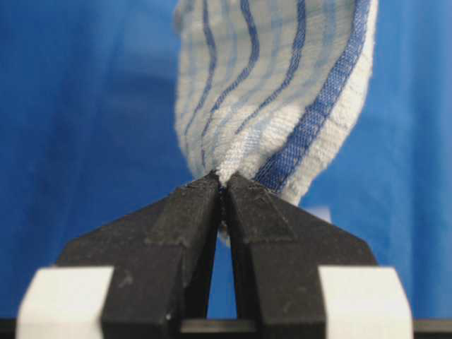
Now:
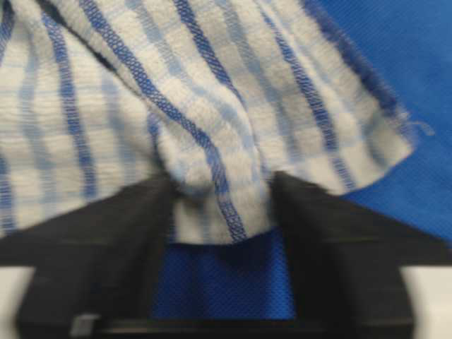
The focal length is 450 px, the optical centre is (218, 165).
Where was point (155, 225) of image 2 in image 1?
on the gripper
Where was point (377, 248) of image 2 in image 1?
on the gripper
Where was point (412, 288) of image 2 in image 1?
moved
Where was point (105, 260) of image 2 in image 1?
on the gripper
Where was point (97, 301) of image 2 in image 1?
on the gripper
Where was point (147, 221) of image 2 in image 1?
on the gripper
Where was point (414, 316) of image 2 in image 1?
on the gripper
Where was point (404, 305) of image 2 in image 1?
on the gripper
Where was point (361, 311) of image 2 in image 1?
on the gripper
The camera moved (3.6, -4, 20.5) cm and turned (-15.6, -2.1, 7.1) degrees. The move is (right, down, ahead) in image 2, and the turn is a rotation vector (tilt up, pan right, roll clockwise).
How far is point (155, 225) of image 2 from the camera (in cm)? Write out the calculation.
In image 1: it moves with the camera, so can't triangulate
Estimated depth ≈ 14.2 cm
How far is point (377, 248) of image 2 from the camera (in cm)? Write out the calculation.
In image 1: it moves with the camera, so can't triangulate
Estimated depth ≈ 9.1 cm
